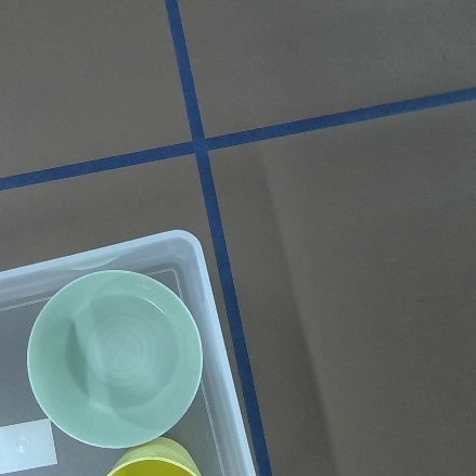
Question: Can you tell me if the mint-green bowl at (114, 357) is too wide for a gripper that opens to 8 cm?
Answer: yes

Question: which way must the mint-green bowl at (114, 357) travel sideways to end up centred in the photo?
Answer: right

